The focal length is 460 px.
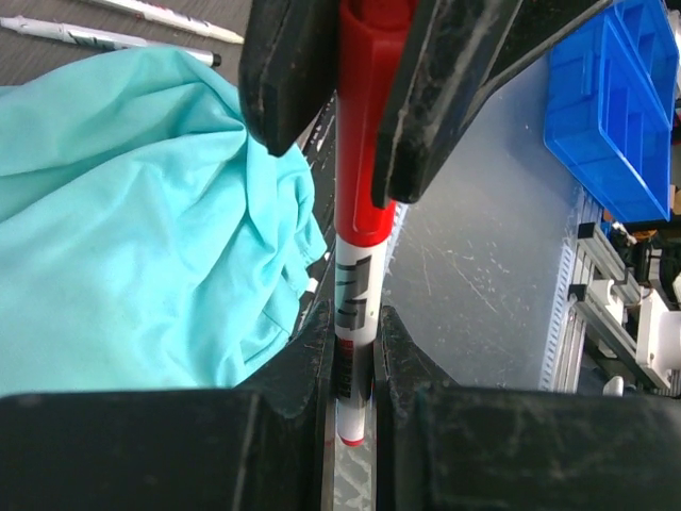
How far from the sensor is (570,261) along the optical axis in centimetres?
71.9

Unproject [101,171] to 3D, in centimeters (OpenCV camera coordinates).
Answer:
(-13.1, -4.6, 25.6)

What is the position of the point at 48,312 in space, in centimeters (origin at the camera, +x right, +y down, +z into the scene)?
(-14.3, 2.8, 22.9)

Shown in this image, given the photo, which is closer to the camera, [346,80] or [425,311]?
[346,80]

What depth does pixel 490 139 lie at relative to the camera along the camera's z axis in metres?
0.582

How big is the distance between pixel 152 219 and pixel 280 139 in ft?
0.731

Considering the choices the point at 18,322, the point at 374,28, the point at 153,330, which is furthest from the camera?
the point at 153,330

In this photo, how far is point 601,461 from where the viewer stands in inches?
1.21

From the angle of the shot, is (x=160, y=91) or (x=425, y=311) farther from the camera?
(x=425, y=311)

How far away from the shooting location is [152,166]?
27.0 cm

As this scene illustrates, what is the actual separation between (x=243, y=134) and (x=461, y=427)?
0.276m

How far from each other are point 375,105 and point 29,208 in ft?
0.777

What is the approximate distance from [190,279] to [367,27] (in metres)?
0.231

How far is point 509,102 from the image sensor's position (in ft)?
2.040

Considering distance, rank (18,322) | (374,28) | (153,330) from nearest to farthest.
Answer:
(374,28) < (18,322) < (153,330)

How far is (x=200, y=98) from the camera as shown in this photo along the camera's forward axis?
29.0cm

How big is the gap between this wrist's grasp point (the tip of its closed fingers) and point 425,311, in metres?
0.338

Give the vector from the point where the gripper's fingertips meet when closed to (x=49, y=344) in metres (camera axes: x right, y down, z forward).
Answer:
(-0.144, 0.024, 0.077)

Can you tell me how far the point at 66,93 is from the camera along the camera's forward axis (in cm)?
25.1

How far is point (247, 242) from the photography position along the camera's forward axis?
310 mm

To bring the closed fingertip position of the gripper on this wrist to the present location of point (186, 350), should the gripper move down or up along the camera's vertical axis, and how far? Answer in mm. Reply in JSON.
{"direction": "down", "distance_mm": 38}

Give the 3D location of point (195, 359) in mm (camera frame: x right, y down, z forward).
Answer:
(-87, 62, 279)

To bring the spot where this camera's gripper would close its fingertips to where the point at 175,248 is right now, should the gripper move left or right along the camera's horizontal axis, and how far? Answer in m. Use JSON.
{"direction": "left", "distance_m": 0.097}

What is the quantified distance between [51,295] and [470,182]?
44.8cm

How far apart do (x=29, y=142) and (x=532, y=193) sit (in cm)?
59.6

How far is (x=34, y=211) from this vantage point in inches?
9.52

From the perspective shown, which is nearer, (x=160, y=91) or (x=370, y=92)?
(x=370, y=92)
